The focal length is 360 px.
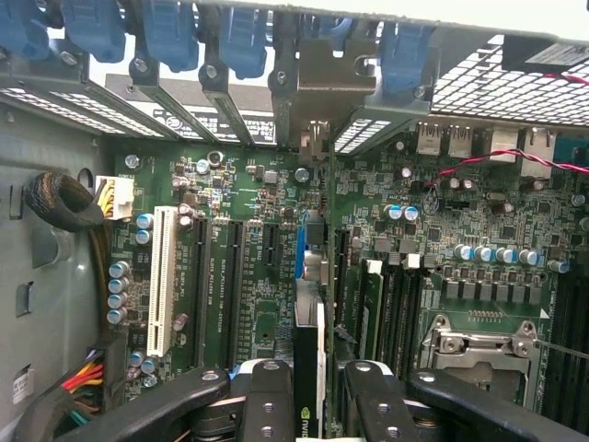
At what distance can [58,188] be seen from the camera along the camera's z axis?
15.5 centimetres

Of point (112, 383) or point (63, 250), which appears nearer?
point (63, 250)

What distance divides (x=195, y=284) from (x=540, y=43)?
19.3 cm

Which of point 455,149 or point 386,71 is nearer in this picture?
point 386,71

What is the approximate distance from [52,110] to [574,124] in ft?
0.80

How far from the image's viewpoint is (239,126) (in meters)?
0.16

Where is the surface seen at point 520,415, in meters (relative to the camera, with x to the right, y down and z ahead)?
(0.052, 0.043, 0.082)

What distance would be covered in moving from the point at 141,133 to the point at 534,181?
0.734ft

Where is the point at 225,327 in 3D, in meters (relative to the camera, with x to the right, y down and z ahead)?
(-0.041, 0.062, 0.218)

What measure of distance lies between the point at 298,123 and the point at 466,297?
0.496ft

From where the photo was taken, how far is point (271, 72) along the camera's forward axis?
4.14 inches

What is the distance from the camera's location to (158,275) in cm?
20.5

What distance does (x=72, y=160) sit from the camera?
0.18 metres

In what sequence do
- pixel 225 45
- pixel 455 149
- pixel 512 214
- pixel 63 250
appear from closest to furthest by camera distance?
pixel 225 45 → pixel 63 250 → pixel 455 149 → pixel 512 214

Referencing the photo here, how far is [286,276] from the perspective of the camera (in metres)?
0.22

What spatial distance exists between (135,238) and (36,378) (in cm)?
8.1

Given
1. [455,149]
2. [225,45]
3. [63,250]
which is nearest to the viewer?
[225,45]

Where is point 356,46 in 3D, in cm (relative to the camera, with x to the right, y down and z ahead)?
(1.7, -5.0, 10.0)

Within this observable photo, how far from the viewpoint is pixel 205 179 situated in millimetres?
214

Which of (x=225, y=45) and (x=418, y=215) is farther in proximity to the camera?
(x=418, y=215)

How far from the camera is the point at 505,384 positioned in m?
0.23

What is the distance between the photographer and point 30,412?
0.16 metres

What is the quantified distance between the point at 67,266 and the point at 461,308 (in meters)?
0.23
